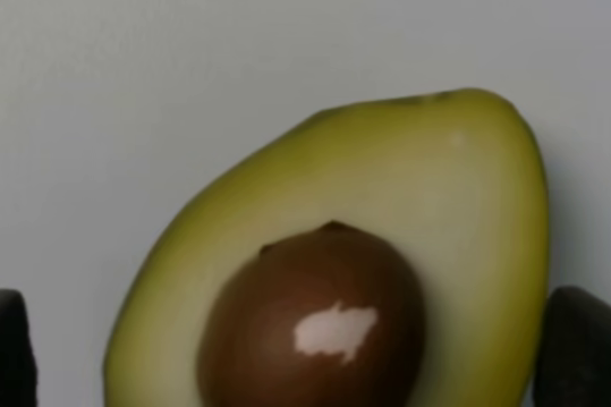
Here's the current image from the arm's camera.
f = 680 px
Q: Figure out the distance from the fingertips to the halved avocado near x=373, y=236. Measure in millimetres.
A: 22 mm
